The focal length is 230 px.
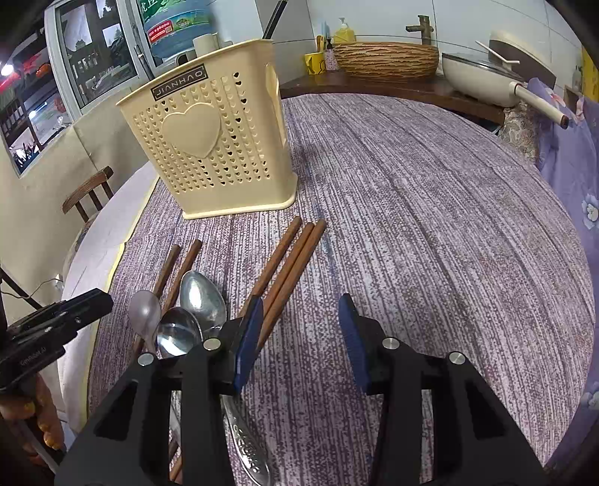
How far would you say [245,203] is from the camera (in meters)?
0.222

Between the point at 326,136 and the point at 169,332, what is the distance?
315mm

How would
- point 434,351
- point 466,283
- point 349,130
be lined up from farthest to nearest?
point 349,130 → point 466,283 → point 434,351

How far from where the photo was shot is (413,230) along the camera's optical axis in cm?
17.5

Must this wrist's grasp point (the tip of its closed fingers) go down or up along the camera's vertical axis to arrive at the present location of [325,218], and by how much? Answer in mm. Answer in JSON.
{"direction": "up", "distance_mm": 56}

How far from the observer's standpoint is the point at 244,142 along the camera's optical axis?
17.0cm

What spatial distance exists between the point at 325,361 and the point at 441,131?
371 mm

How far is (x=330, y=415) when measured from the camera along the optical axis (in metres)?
0.101

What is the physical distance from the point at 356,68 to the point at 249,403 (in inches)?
32.04

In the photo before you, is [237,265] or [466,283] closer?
[466,283]

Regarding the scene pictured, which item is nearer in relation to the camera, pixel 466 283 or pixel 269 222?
pixel 466 283

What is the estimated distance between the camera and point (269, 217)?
0.216 metres

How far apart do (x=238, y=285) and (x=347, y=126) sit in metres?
0.299

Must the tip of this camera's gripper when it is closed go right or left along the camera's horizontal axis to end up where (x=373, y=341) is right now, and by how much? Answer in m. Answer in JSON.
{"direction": "right", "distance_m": 0.027}

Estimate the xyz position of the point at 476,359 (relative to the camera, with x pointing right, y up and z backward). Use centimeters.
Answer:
(11.1, -7.4, -9.9)

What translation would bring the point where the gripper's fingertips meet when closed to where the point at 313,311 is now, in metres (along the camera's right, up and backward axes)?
(0.008, -0.010, -0.018)

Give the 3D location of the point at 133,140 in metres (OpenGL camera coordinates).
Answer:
(-0.717, 0.435, -0.730)

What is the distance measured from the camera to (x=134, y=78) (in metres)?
0.616

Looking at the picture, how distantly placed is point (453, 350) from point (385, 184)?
0.169 metres

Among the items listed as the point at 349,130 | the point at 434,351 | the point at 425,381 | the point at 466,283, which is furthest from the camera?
the point at 349,130

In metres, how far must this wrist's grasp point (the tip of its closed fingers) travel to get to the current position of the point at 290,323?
0.024

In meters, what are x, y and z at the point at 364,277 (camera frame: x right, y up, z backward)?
(0.046, -0.026, -0.157)

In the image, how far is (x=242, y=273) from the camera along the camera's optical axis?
0.178 metres

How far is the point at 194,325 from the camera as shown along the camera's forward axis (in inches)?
5.22

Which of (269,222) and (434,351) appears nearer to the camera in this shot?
(434,351)

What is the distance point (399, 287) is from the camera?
0.479ft

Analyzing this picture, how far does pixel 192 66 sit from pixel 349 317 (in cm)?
18.6
